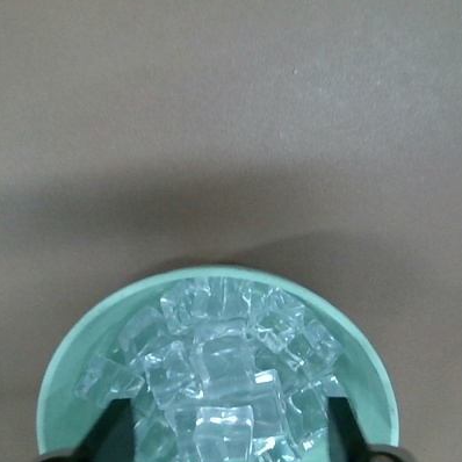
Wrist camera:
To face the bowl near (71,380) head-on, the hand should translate 6.2 centimetres to the left and 0.9 centimetres up.
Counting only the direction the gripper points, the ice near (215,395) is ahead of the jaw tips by 2.9 centimetres.
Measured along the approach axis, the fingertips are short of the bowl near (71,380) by 1.2 centimetres.
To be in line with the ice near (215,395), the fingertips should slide 0.8 centimetres to the left.
